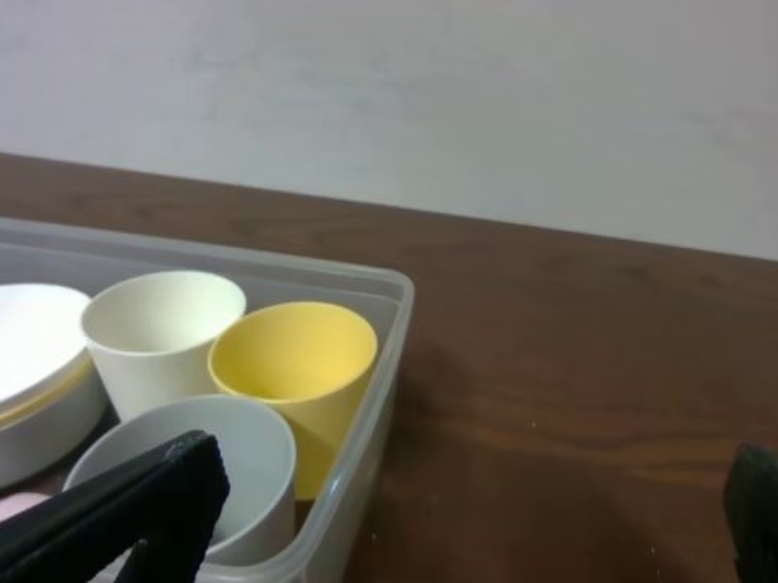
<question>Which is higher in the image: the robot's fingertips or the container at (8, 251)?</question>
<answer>the container at (8, 251)</answer>
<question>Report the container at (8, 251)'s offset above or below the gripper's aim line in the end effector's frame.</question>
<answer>3.6 centimeters down</answer>
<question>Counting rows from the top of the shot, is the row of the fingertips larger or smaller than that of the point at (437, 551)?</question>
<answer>smaller</answer>
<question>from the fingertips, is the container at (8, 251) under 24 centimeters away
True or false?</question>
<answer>false</answer>
